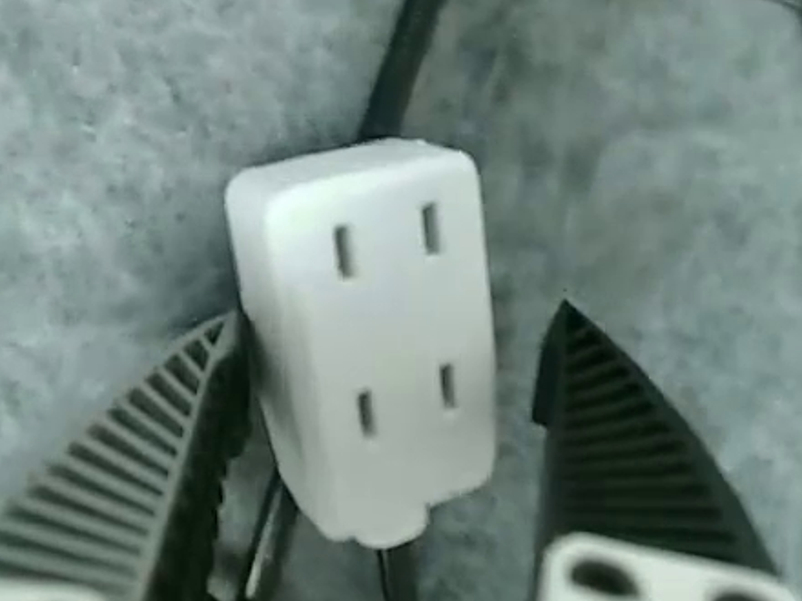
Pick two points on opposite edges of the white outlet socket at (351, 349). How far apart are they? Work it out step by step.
Physical span ≈ 3.7 cm
Opposite edges: (259, 366), (491, 325)
Apparent span = √((491 - 259)² + (366 - 325)²) = 236 px
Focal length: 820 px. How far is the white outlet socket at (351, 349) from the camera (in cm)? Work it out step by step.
Depth = focal length · physical span / apparent span = 820 · 3.7 / 236 = 12.9 cm
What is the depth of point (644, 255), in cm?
16.0
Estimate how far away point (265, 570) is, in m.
0.149
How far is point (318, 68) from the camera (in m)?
0.139
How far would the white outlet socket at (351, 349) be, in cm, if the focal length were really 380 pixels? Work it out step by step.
Depth = focal length · physical span / apparent span = 380 · 3.7 / 236 = 6.0 cm
